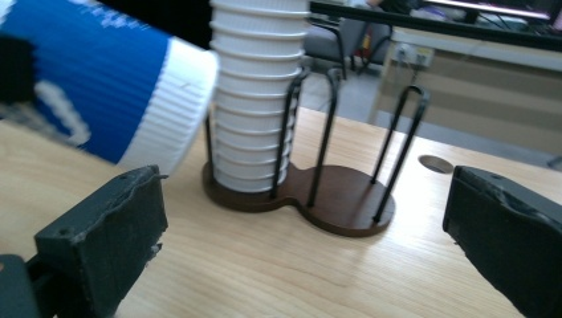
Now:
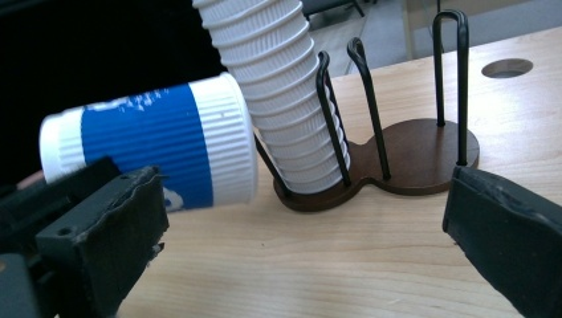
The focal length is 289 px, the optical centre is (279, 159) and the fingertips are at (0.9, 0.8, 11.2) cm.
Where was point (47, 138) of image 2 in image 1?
out of view
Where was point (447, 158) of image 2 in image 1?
[366, 210]
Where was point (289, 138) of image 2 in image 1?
[240, 126]
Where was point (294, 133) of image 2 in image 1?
[247, 123]
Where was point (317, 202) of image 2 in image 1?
[237, 200]
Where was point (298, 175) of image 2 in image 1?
[231, 167]
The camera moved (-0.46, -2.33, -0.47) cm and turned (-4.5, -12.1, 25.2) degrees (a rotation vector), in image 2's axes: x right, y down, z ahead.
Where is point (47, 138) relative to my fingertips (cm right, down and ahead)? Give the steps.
Match in image 1: out of view, so can't triangulate
Estimated depth ≈ 12.9 cm
Right of the camera ≈ -10.5 cm
Down from the camera ≈ -1.0 cm
Offset = (right, down, depth) - fingertips = (-10.5, -1.0, 12.9) - (0.9, 0.8, 11.2) = (-11.4, -1.8, 1.7) cm
Would closing now pinch that exact spot? no
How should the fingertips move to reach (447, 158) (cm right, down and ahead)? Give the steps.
Match in image 1: (366, 210)
Lens distortion: small
Corrected for the turn = (366, 210) rotated by (4.5, 12.1, -25.2) degrees = (446, 132)
Disparity in y = 132 - 158 = -26 px
Pixels from centre = 132 - 159 = -27 px
Depth = (focal length * move down - pixels from centre * move ahead) / disparity = (289 * (-2.33) - (-27) * (-0.47)) / (-26) = (-673.37 - 12.69) / (-26) = -686.06 / (-26) = 26.4 cm
Right of the camera ≈ 15.5 cm
Down from the camera ≈ -0.1 cm
Offset = (right, down, depth) - fingertips = (15.5, -0.1, 26.4) - (0.9, 0.8, 11.2) = (14.6, -0.9, 15.2) cm
Would closing now pinch that exact spot? no
